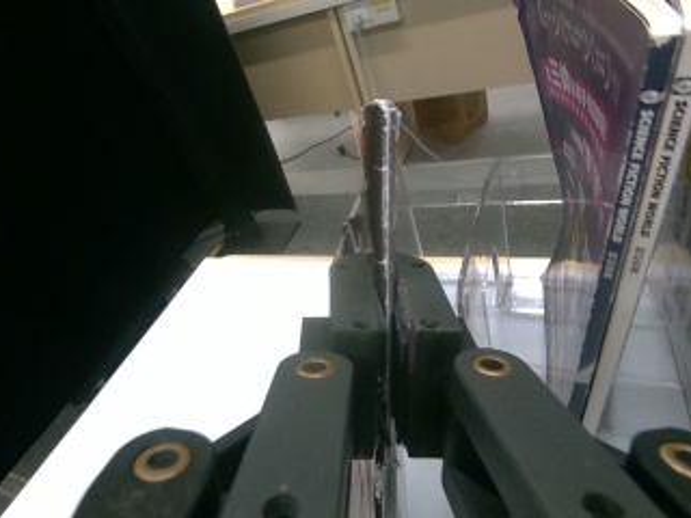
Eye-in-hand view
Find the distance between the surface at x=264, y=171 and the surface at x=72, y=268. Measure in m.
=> My estimate is 0.67 metres.
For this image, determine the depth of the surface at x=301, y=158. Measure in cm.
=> Roughly 228 centimetres from the viewpoint.
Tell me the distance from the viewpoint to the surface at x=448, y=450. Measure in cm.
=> The depth is 8 centimetres.
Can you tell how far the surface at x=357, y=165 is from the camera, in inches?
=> Maybe 81 inches.
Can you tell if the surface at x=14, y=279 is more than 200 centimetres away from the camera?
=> no
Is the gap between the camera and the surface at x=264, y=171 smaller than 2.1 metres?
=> yes
